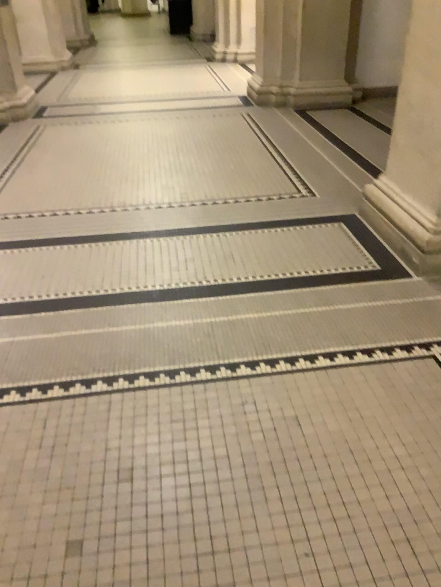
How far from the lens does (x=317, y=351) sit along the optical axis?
201 centimetres

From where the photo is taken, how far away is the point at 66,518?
1.41m

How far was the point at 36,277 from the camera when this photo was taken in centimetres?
261

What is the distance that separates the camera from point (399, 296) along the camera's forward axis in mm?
2352

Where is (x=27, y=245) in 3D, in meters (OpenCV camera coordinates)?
(-1.14, -0.25, 2.94)

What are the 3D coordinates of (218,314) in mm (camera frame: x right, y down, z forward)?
(-6, 125, 2270)

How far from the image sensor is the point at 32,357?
2.04 m

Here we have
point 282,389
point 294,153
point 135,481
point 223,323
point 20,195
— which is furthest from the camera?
point 294,153

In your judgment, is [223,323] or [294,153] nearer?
[223,323]

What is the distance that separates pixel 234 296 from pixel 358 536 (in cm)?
127

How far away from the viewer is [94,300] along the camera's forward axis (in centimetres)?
240

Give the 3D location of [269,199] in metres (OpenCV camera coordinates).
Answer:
(0.35, -0.62, 3.46)

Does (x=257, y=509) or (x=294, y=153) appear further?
(x=294, y=153)

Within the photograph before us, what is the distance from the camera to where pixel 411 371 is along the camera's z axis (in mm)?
1901

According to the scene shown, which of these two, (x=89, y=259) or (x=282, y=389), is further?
(x=89, y=259)

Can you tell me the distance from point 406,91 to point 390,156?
347mm

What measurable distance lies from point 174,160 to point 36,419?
300 centimetres

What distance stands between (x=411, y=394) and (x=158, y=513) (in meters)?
0.99

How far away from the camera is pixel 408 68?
2.57 meters

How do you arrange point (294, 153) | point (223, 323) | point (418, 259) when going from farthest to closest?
1. point (294, 153)
2. point (418, 259)
3. point (223, 323)

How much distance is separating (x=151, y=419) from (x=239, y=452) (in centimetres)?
33

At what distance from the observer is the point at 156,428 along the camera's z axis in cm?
169

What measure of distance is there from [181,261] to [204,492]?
4.75ft
